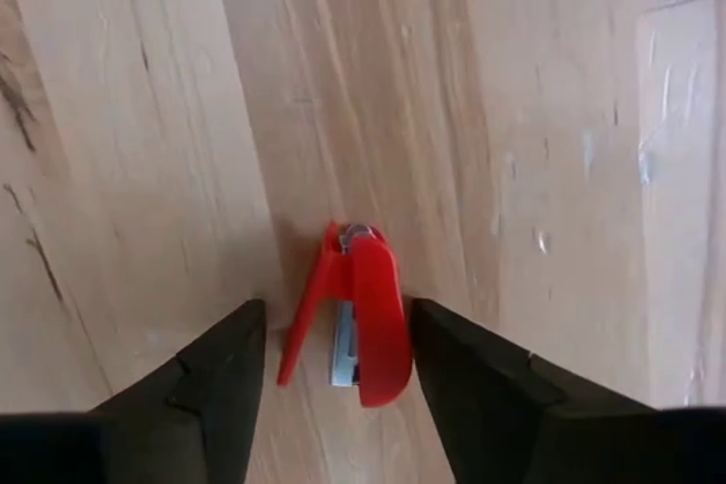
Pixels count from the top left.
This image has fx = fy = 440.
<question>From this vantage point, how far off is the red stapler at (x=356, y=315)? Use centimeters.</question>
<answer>9.8</answer>
